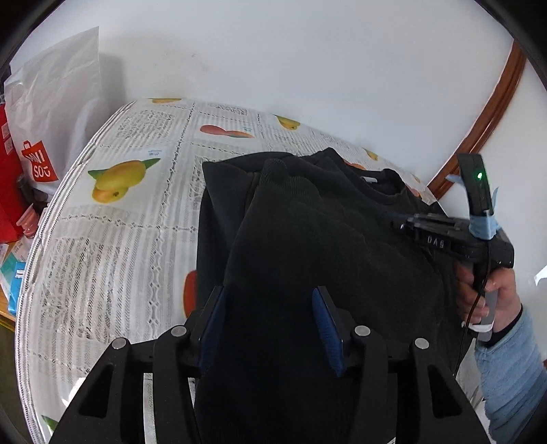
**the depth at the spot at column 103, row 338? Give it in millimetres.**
About 98 millimetres.

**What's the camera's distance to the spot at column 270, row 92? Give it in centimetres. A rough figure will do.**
About 36 centimetres.

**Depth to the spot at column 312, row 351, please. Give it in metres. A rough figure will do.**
Maybe 0.12 metres.

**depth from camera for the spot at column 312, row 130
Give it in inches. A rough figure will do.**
The depth is 17 inches.

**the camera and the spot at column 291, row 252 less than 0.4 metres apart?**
Yep.

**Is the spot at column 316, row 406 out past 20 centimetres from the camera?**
Nope.

